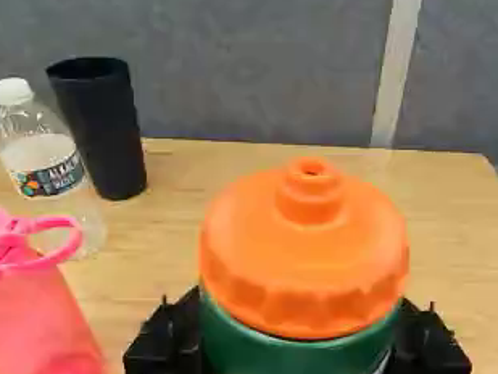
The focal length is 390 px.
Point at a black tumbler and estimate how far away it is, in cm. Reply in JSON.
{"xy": [91, 86], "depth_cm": 42.3}
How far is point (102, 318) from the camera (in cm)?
37.7
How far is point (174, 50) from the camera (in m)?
0.607
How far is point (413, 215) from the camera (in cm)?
52.1
